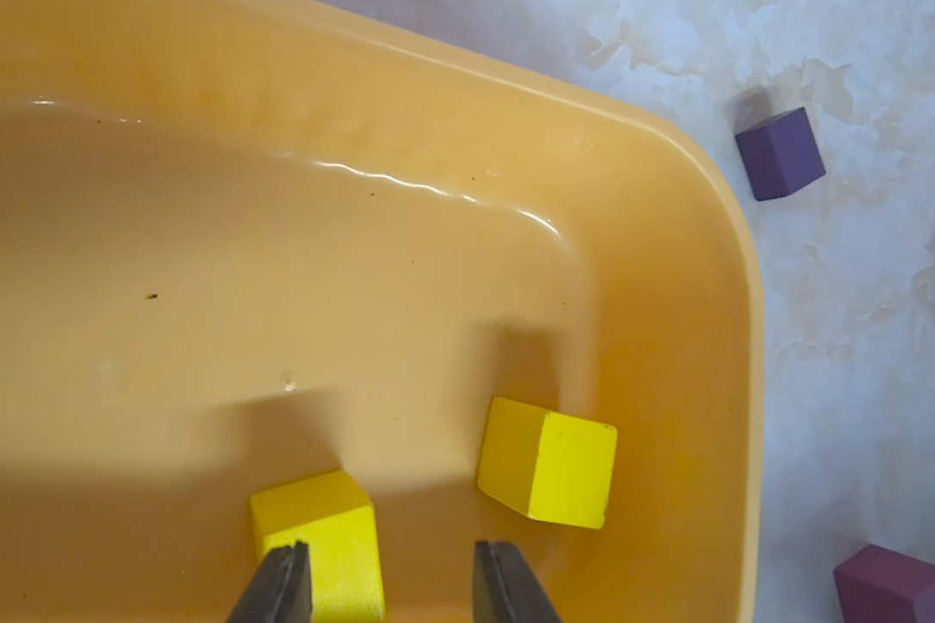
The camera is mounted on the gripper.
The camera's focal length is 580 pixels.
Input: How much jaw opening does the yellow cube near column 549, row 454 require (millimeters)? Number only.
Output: 40
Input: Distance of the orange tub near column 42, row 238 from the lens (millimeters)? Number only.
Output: 159
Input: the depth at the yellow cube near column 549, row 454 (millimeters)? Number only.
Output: 175
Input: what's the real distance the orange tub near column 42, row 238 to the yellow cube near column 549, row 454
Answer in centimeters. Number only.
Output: 15.7
